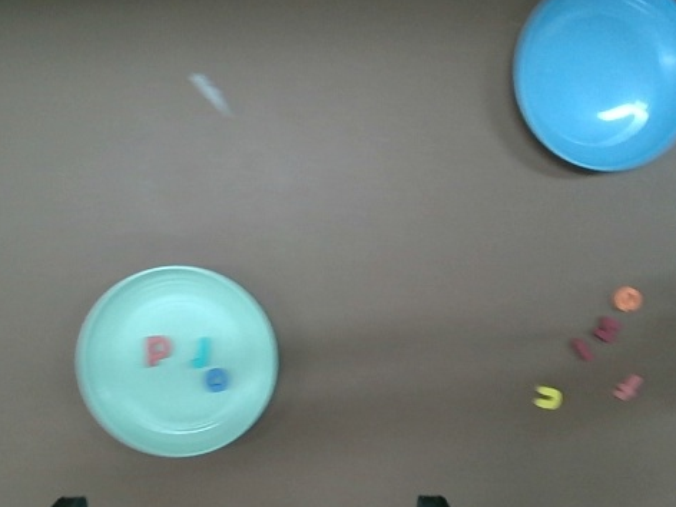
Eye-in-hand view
(1) What's the range from the camera to the green plate at 175,353 in inches?
Solution: 22.8
(2) Give your best guess for how wide the green plate at 175,353 is. (Unit: inches)
Solution: 7.9
